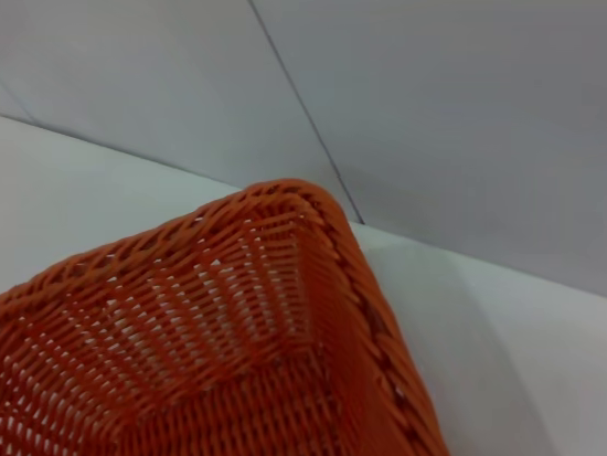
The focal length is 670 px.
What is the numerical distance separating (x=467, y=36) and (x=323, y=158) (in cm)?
14.0

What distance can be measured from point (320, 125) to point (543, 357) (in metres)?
0.158

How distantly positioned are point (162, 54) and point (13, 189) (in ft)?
0.890

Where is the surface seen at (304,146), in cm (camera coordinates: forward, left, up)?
(37.6, 0.0, 4.6)

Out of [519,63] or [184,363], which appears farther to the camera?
[184,363]

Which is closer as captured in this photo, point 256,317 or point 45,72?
point 256,317

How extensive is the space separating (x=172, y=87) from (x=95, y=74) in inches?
3.35

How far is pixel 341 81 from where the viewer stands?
0.309 m

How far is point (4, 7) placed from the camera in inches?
18.39

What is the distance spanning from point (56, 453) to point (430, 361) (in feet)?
0.635

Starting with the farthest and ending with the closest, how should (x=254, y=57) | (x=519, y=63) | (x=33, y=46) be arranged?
(x=33, y=46) → (x=254, y=57) → (x=519, y=63)

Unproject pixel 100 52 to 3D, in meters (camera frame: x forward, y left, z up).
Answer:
(0.433, 0.130, 0.113)

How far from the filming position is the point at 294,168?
0.401 meters

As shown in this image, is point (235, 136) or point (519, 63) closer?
point (519, 63)

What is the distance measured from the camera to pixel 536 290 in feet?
1.115

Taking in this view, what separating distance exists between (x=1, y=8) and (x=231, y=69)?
219 mm

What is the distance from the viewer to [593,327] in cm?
31.7

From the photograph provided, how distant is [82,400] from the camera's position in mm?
353

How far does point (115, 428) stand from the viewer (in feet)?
1.209

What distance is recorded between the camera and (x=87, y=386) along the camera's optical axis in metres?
0.353

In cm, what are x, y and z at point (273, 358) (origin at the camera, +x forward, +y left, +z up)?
(36.7, 1.7, -7.2)

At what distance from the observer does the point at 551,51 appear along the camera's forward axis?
0.755 ft

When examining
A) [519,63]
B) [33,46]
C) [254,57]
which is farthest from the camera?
[33,46]
